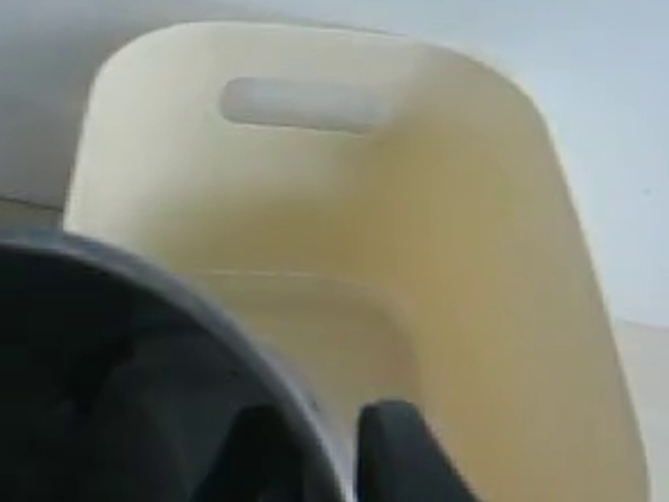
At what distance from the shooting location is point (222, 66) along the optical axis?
1.491 feet

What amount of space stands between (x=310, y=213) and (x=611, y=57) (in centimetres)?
15.1

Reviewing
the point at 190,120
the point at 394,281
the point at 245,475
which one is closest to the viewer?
the point at 245,475

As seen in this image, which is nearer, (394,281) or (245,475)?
(245,475)

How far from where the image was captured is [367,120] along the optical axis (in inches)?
18.71

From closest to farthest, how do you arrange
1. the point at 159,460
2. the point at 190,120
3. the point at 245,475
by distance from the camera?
1. the point at 245,475
2. the point at 159,460
3. the point at 190,120

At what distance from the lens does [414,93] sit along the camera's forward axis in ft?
1.503

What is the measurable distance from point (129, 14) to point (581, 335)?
8.98 inches

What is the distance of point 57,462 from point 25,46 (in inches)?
14.24

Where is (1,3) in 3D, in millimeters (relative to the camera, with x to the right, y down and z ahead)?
(-143, -106, 472)

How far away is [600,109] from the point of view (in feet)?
1.556

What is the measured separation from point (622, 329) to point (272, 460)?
48.1 cm

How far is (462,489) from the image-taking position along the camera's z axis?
0.098 meters

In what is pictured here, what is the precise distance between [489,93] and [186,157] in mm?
135

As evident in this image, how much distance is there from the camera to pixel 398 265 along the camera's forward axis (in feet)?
1.718

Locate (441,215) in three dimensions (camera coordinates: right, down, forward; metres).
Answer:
(0.047, -0.015, 0.486)

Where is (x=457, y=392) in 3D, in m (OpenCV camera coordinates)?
(0.053, 0.060, 0.484)

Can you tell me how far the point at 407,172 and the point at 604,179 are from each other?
91mm

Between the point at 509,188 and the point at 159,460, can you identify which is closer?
the point at 159,460

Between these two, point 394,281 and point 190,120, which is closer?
point 190,120

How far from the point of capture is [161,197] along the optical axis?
1.634ft

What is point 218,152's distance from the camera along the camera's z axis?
489 millimetres

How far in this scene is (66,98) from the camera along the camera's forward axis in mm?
504
